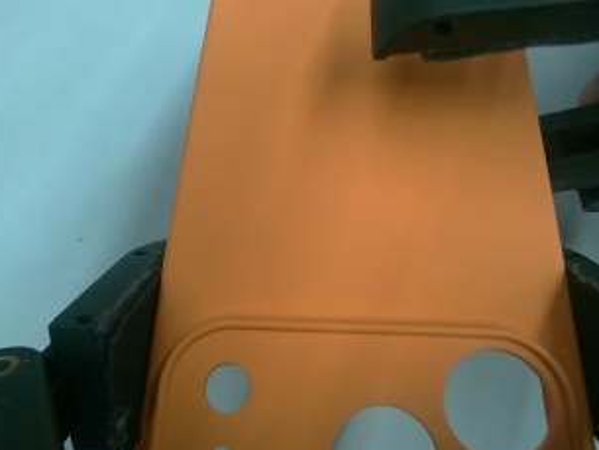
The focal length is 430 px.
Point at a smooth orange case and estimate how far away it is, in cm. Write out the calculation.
Pixel: (364, 252)
Edges: (169, 235), (556, 235)
Size in pixels = 556 - 169 = 387 px
Actual size: about 6.8 cm
Depth = focal length * actual size / size in pixels = 430 * 6.8 / 387 = 7.6 cm
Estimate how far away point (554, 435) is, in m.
0.063
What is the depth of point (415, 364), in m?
0.067
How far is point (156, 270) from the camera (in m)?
0.074
